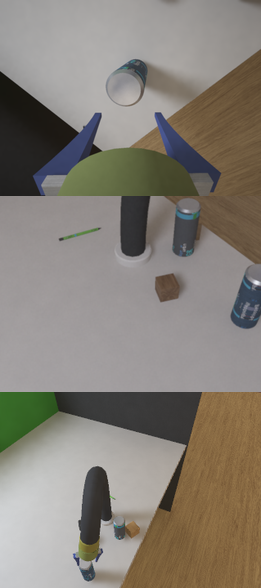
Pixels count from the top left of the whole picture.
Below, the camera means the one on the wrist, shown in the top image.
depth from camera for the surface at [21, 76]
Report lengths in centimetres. 34.3 centimetres.
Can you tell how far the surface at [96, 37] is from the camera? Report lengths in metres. 0.274 metres.
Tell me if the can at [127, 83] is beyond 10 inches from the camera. No.
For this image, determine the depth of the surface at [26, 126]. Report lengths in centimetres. 39.7 centimetres.
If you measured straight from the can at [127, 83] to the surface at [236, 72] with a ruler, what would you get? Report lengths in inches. 47.7 inches.
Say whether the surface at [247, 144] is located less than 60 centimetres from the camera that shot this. No.
